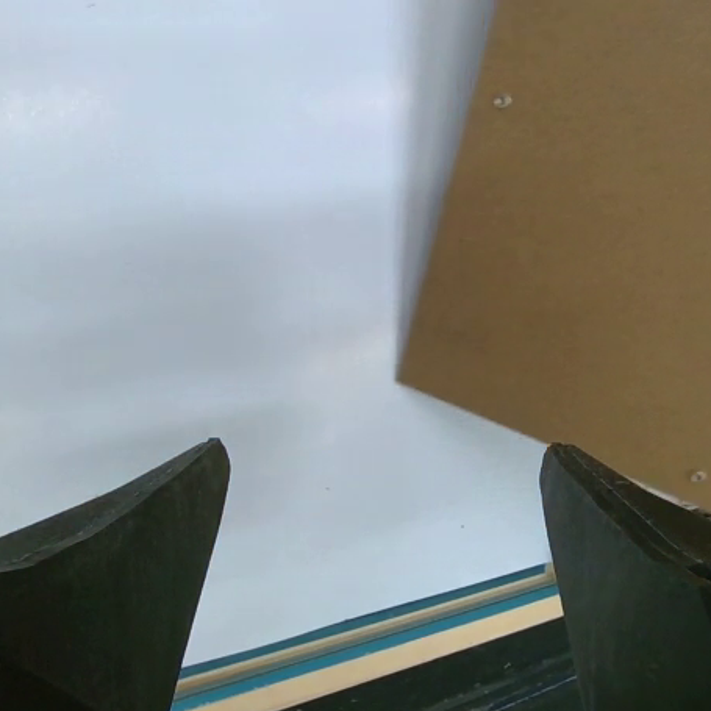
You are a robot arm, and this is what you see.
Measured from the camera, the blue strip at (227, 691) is 25.6 cm away.
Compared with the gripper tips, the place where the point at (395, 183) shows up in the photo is higher.
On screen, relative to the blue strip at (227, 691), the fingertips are higher.
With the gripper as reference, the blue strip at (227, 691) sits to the left.
